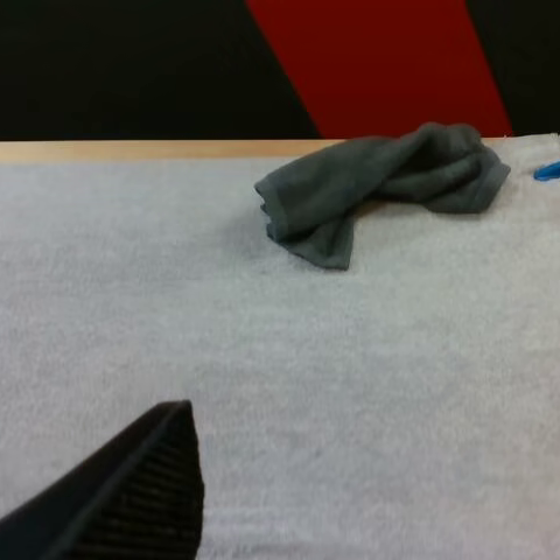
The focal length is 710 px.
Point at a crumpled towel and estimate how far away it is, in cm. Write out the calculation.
Pixel: (373, 187)
Edges: (268, 236), (485, 145)
Apparent size = sqrt((485 - 268)**2 + (236 - 145)**2) = 235 px
True size ~ 24.1 cm
Distance = focal length * true size / apparent size = 710 * 24.1 / 235 = 72.8 cm
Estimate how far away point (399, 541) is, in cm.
44.3
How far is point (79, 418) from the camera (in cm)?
53.0
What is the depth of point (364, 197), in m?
0.685
